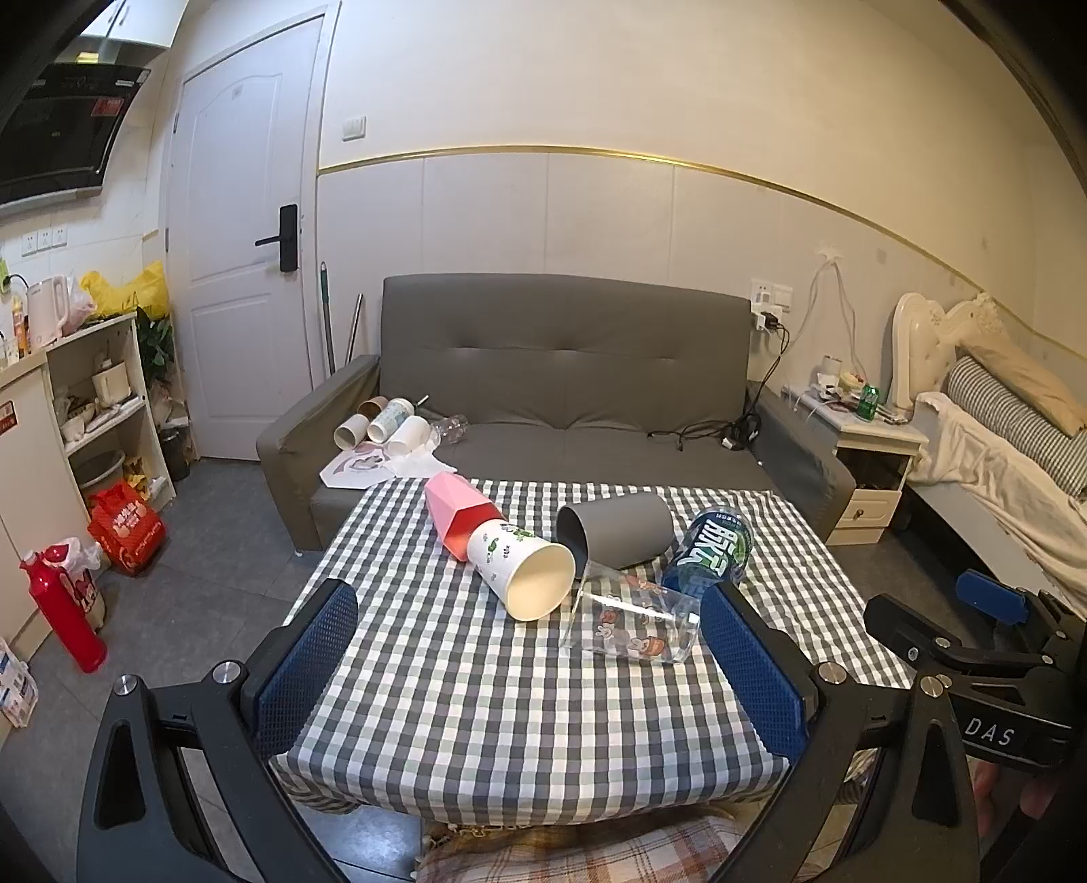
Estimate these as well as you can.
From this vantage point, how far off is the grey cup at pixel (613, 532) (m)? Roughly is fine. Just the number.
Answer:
0.36
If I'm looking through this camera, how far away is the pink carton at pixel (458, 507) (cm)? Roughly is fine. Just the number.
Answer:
38
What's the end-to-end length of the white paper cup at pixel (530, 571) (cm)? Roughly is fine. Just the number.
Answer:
9
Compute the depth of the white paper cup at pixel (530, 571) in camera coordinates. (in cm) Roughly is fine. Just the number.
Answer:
32
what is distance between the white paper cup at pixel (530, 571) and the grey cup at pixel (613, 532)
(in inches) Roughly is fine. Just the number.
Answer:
3
